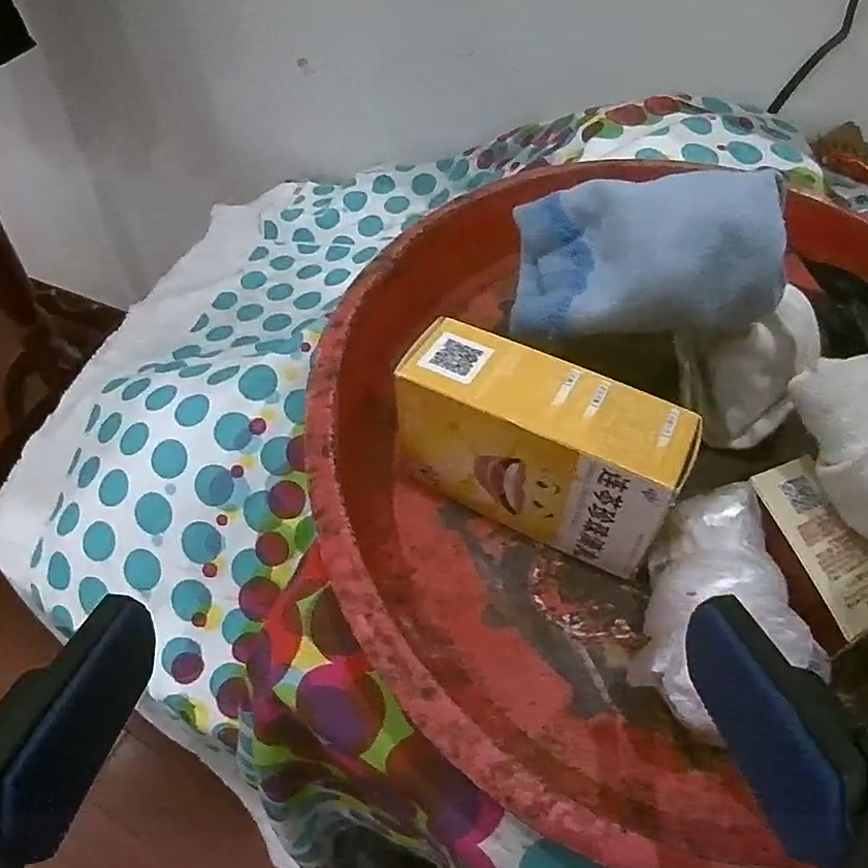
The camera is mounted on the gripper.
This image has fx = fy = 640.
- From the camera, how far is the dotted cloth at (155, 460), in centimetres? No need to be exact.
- About 37 cm
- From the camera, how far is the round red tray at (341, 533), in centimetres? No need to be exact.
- About 16 cm
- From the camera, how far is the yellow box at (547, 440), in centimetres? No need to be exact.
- About 17 cm
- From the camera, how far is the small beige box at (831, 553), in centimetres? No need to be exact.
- About 16 cm
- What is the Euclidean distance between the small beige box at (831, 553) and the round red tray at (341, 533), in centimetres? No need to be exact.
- About 14 cm
